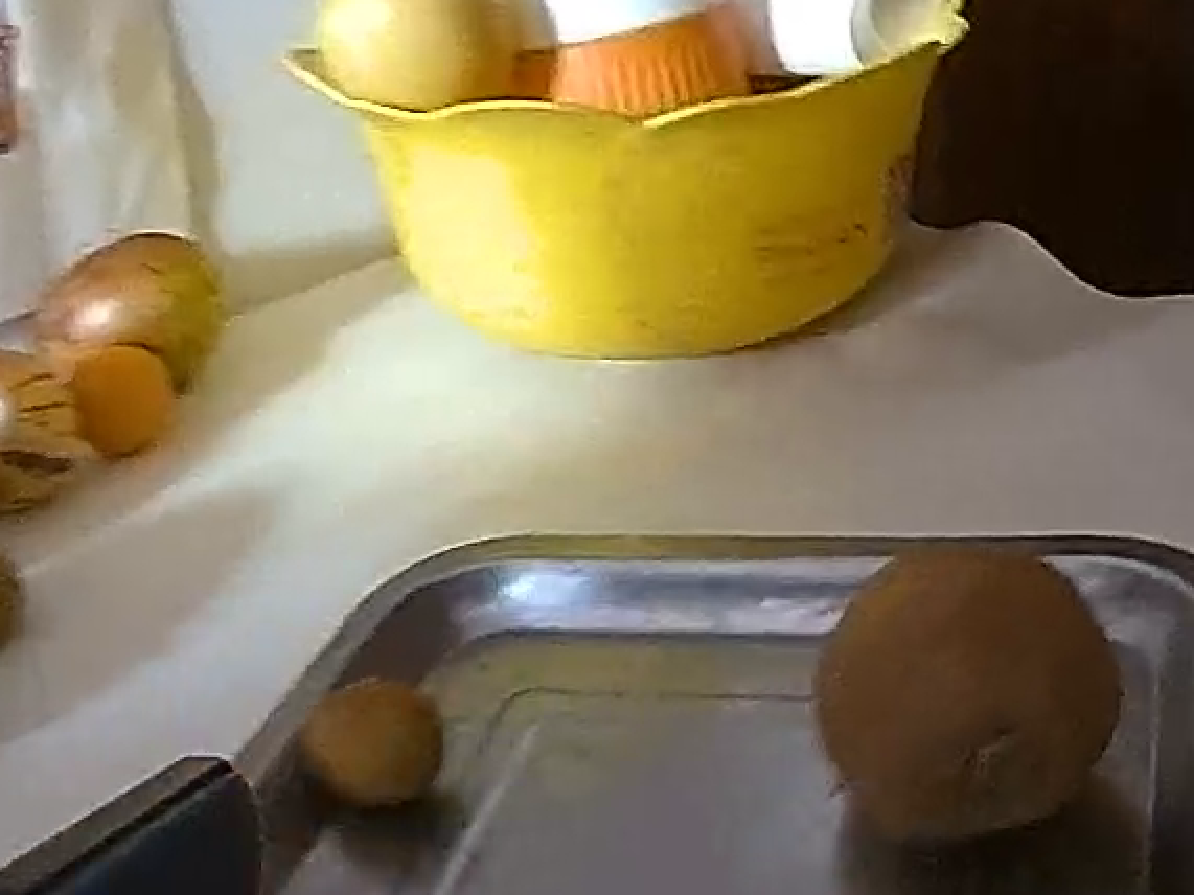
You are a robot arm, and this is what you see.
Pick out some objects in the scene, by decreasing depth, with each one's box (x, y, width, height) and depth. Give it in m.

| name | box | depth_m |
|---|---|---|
| yellow round fruit | [36, 232, 190, 161] | 0.472 |
| yellow round fruit | [65, 343, 113, 115] | 0.451 |
| brown round fruit | [299, 680, 144, 129] | 0.303 |
| brown round fruit | [813, 548, 310, 299] | 0.261 |

